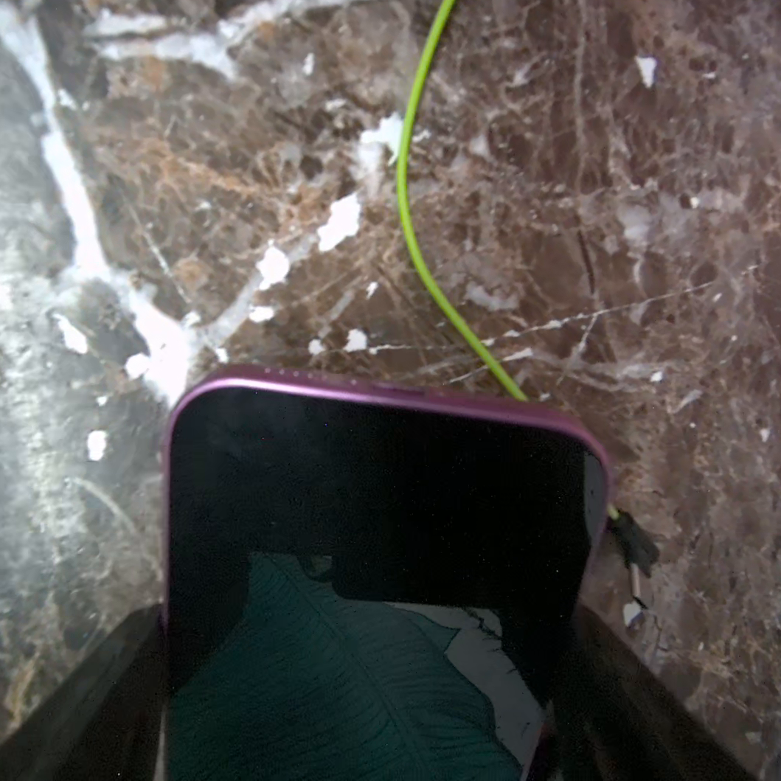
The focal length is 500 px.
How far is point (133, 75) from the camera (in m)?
0.11
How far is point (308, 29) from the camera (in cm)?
12.2
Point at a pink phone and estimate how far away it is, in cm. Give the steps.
Pixel: (385, 521)
Edge pixels: (167, 573), (583, 575)
Apparent size = sqrt((583 - 167)^2 + (575 - 573)^2) = 416 px
Actual size: about 7.1 cm
Depth = focal length * actual size / apparent size = 500 * 7.1 / 416 = 8.5 cm
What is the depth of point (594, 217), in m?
0.14
